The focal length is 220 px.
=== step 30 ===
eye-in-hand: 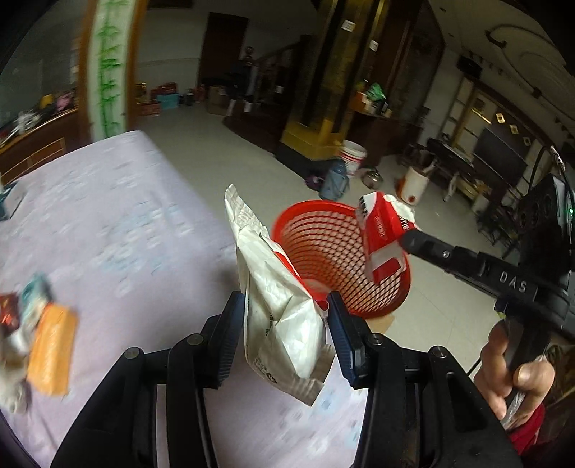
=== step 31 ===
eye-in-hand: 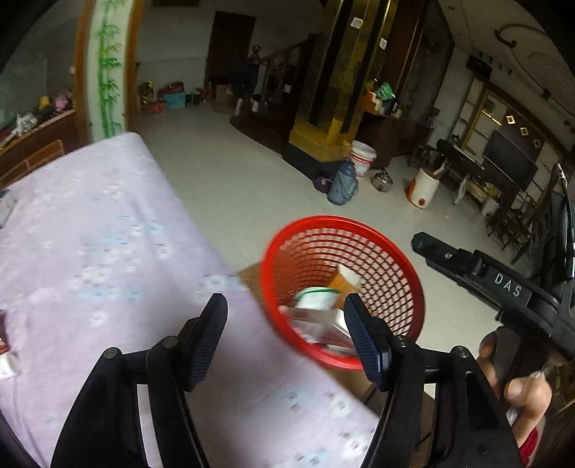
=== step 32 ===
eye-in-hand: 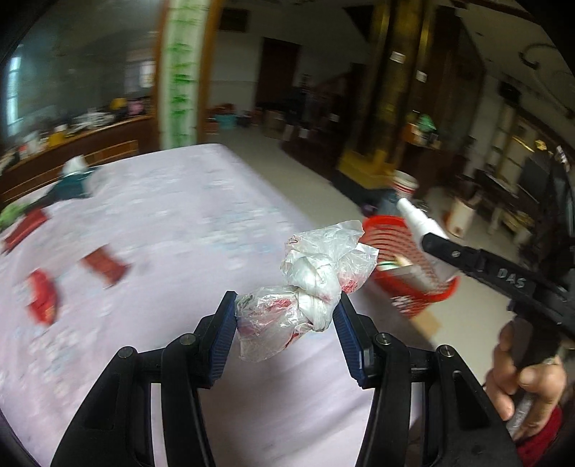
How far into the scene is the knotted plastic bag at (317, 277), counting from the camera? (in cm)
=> 10.1 centimetres
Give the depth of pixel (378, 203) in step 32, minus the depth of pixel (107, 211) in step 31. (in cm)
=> 174.8 centimetres
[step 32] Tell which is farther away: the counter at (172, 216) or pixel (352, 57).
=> pixel (352, 57)
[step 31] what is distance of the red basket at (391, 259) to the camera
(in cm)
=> 29.8 centimetres
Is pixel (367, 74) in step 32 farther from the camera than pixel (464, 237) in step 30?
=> no
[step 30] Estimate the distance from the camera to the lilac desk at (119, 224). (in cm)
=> 27.0 centimetres
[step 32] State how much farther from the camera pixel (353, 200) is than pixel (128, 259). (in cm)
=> 189.0 centimetres
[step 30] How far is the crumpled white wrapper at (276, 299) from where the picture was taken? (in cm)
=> 10.0 centimetres
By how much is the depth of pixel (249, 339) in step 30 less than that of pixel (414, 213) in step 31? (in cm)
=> 197.3 centimetres
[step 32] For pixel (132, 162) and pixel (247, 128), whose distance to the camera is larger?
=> pixel (247, 128)
